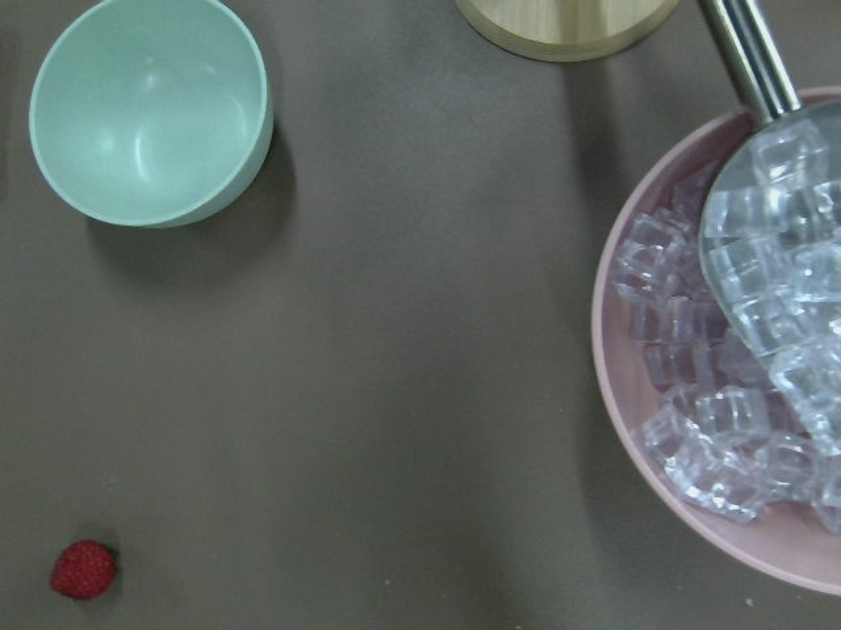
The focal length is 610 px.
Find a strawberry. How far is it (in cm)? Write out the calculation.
Pixel: (86, 568)
Endpoints: (58, 557), (109, 583)
Span in the image = sqrt((109 - 58)^2 + (583 - 557)^2) = 57 px
True span ≈ 3.1 cm
Depth = focal length * true span / span in the image = 610 * 3.1 / 57 = 33.2 cm
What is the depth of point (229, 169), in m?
0.37
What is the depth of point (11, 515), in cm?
36.4
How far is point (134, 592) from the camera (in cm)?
35.0
